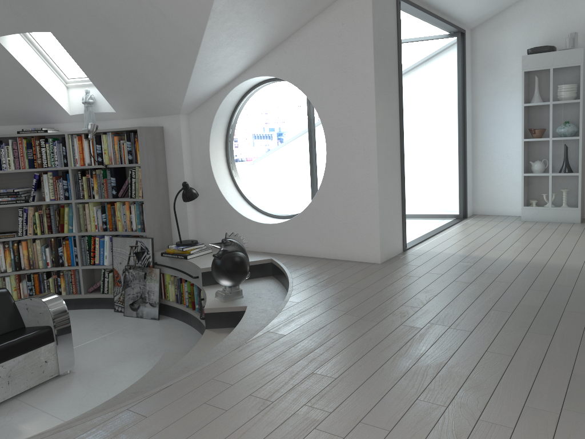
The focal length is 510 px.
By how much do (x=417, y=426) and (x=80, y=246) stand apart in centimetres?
489

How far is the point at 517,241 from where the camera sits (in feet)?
16.8

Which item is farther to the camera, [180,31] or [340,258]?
[340,258]

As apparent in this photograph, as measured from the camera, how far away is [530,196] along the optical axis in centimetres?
2615

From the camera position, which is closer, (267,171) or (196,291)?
(196,291)

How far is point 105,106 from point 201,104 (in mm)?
1190

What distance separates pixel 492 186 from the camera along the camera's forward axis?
6773 millimetres

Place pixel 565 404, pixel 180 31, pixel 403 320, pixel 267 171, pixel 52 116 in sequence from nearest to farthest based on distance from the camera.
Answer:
pixel 565 404, pixel 403 320, pixel 180 31, pixel 52 116, pixel 267 171

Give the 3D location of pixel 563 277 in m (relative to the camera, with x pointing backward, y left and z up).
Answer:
(-3.79, -2.03, -0.55)

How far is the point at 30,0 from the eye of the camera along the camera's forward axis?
14.0ft

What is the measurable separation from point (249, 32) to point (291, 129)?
103 feet

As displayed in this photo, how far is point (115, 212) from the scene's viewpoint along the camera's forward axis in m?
5.76

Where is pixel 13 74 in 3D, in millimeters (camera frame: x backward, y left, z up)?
(-5179, 2848, 1332)

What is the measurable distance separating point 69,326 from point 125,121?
8.55ft

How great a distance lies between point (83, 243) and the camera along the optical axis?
583 cm

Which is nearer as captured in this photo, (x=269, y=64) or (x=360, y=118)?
(x=360, y=118)

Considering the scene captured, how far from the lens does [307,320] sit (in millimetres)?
3158

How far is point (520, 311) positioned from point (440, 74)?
85.9 ft

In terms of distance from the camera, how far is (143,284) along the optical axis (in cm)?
549

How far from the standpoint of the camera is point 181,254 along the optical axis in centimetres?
513

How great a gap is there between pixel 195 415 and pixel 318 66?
3.34 meters

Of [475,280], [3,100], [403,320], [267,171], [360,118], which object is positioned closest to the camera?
[403,320]

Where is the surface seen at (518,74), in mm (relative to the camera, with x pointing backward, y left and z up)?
(-6419, -2864, 1643)
